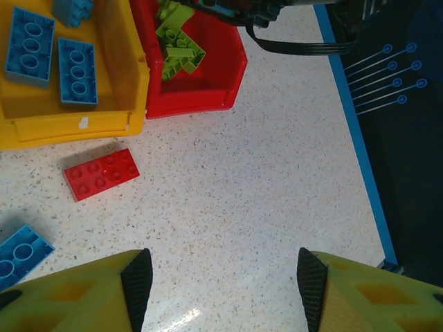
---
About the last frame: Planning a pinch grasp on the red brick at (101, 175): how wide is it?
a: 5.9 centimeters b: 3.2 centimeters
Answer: b
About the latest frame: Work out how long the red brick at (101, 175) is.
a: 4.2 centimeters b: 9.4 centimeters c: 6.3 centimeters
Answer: c
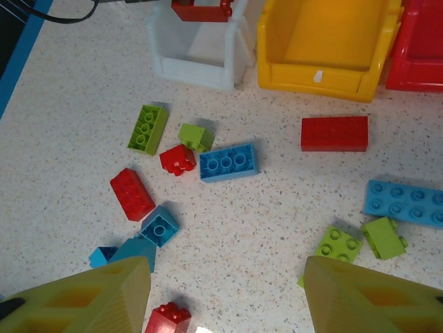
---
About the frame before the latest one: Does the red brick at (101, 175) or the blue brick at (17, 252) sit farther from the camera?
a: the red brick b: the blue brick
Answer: a
